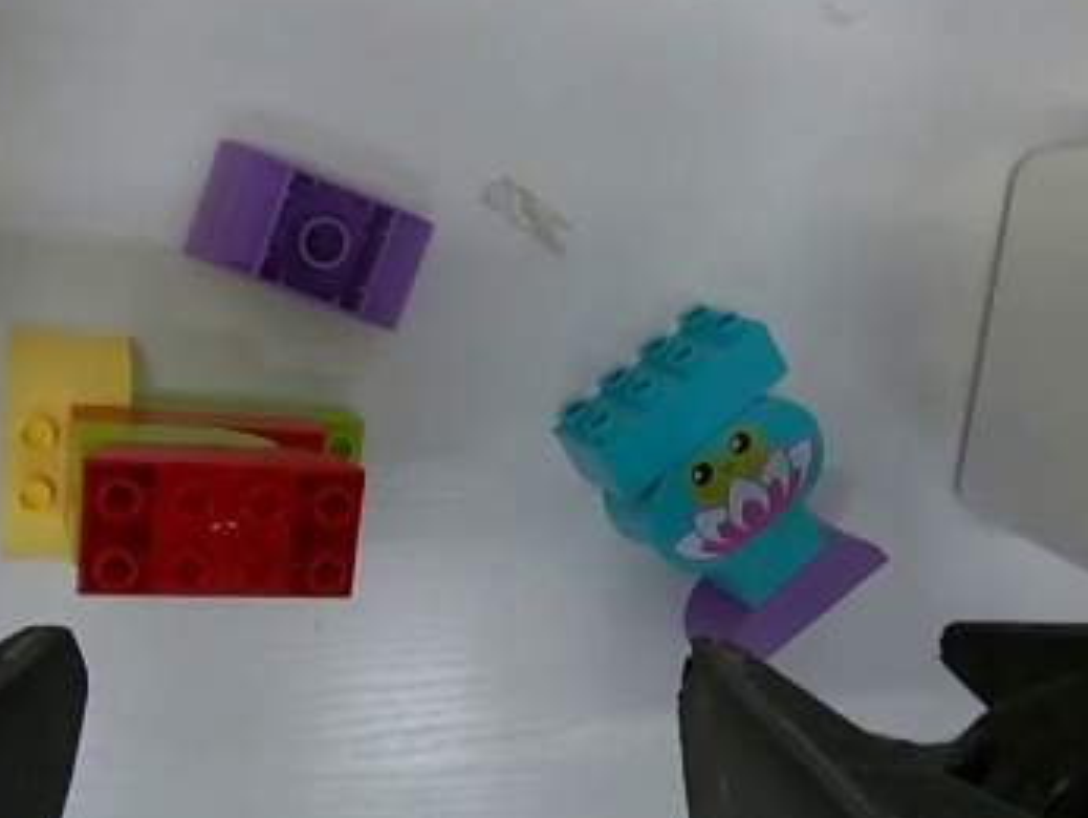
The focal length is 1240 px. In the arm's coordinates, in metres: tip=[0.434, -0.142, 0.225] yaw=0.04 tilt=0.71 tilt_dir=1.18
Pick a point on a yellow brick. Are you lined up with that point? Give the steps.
Yellow brick: at (61, 372)
Where the gripper would land if it went straight down: (183, 451)
Offset right in the picture ≈ -0.023 m
Offset up in the picture ≈ 0.012 m
Picture right, in the arm's axes = (cos(yaw), sin(yaw)) = (cos(0.04), sin(0.04)) = (0.999, 0.040)
Picture up, in the arm's axes = (-sin(yaw), cos(yaw)) = (-0.040, 0.999)
Move = offset right × picture right + offset up × picture up = -0.023 × (0.999, 0.040) + 0.012 × (-0.040, 0.999) = (-0.023, 0.011) m
New position = tip + move = (0.434, -0.142) + (-0.023, 0.011) = (0.411, -0.131) m
Distance to move = √((-0.023)² + 0.011²) = 0.025 m
Lined up (within 0.02 m)? 0.025 ≥ 0.02, so no
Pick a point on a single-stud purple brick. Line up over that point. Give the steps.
Single-stud purple brick: at (284, 228)
Where the gripper would land if it went straight down: (183, 451)
Offset right in the picture ≈ 0.035 m
Offset up in the picture ≈ 0.048 m
Picture right, in the arm's axes = (cos(yaw), sin(yaw)) = (cos(0.04), sin(0.04)) = (0.999, 0.040)
Picture up, in the arm's axes = (-sin(yaw), cos(yaw)) = (-0.040, 0.999)
Move = offset right × picture right + offset up × picture up = 0.035 × (0.999, 0.040) + 0.048 × (-0.040, 0.999) = (0.033, 0.049) m
New position = tip + move = (0.434, -0.142) + (0.033, 0.049) = (0.467, -0.093) m
Distance to move = √(0.033² + 0.049²) = 0.059 m
Lined up before the move (within 0.02 m)? 0.059 ≥ 0.02, so no
